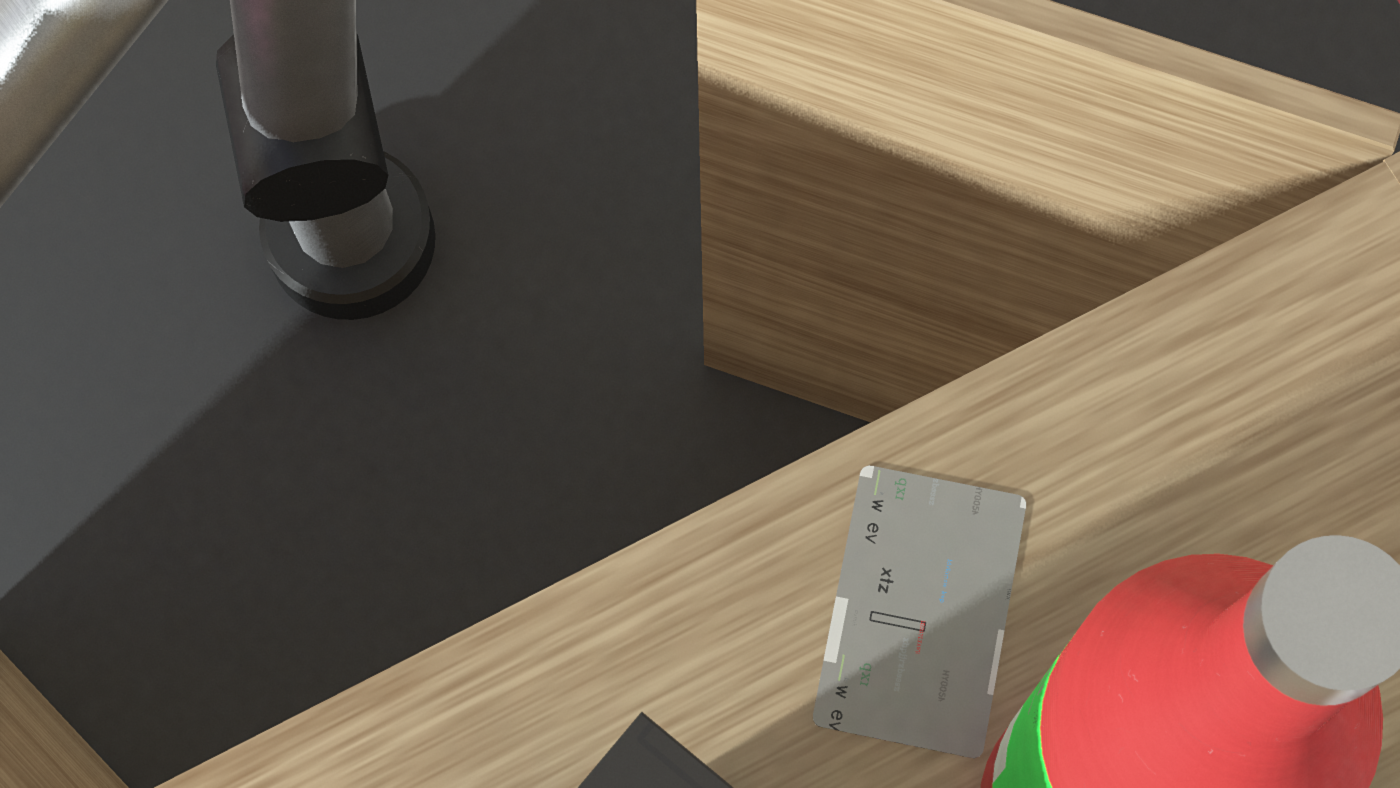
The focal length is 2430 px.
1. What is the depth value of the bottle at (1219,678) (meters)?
0.503
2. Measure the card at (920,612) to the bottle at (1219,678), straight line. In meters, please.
0.267
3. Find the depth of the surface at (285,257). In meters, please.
1.311
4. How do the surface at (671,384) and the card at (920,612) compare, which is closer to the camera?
card at (920,612)
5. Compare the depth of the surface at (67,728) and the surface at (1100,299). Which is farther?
surface at (67,728)
